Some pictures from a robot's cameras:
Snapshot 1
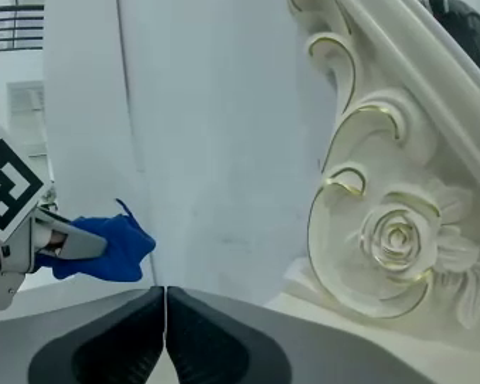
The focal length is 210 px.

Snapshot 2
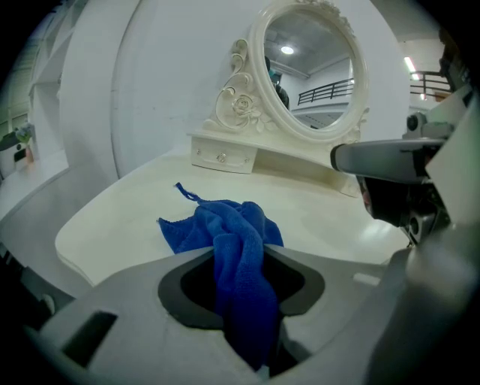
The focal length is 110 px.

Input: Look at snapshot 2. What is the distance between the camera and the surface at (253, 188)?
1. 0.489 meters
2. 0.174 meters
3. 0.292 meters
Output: 3
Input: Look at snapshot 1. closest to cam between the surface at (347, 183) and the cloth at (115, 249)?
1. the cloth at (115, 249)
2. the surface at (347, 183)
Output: 2
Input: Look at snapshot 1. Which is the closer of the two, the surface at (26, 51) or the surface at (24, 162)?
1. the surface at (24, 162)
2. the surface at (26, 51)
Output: 1
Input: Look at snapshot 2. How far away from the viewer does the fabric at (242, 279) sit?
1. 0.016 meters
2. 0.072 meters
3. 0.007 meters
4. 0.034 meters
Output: 2
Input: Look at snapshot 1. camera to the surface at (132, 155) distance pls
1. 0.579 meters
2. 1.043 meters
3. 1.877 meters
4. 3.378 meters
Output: 1
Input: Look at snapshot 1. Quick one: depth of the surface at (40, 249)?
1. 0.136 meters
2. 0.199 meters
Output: 1
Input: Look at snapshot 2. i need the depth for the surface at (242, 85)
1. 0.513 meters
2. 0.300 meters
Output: 2
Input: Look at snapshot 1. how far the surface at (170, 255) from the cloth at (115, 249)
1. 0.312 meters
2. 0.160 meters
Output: 1
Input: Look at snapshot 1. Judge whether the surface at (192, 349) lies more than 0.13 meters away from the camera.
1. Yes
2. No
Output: 2
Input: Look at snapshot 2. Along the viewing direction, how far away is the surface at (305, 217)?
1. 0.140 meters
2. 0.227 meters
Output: 2
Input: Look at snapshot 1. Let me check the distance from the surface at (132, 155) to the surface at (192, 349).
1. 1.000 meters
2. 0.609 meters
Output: 2
